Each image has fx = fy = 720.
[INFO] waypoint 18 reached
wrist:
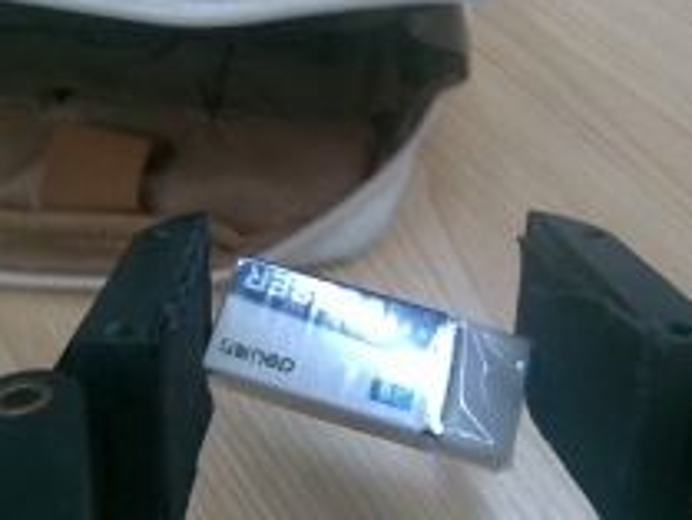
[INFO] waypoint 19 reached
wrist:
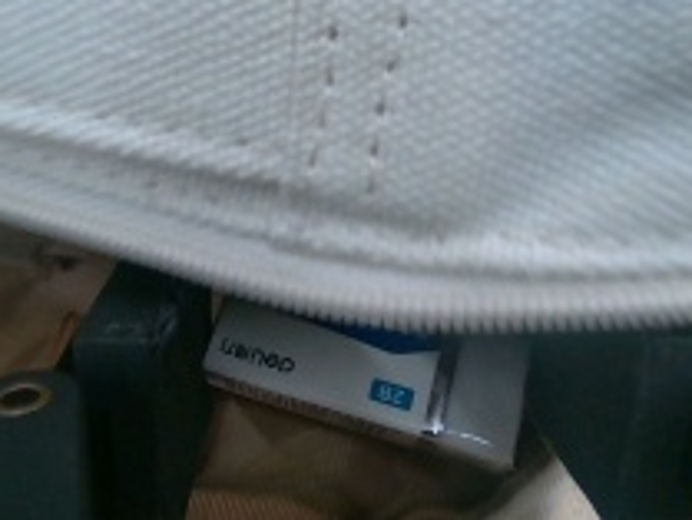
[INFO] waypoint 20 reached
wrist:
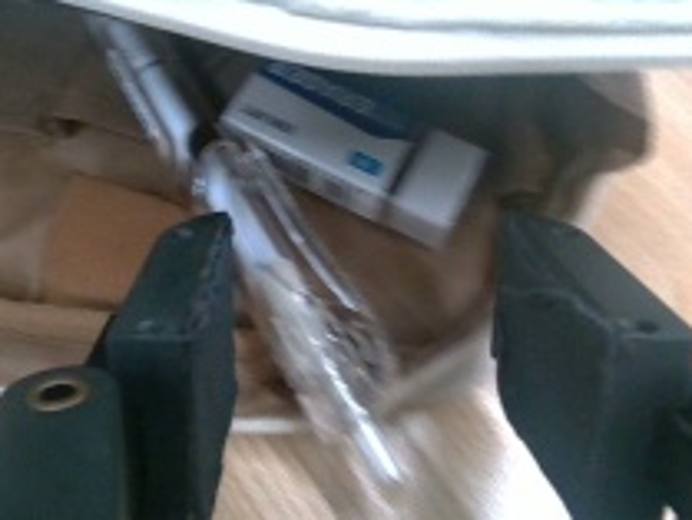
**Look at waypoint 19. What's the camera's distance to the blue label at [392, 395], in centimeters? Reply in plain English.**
Roughly 8.8 centimetres.

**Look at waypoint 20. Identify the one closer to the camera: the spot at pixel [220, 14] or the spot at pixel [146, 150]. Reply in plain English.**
Looks like the spot at pixel [220, 14].

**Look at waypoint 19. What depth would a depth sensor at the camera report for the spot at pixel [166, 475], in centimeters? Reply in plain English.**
Maybe 7.4 centimetres.

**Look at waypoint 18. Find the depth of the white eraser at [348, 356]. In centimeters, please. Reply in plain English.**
Its depth is about 8.2 centimetres.

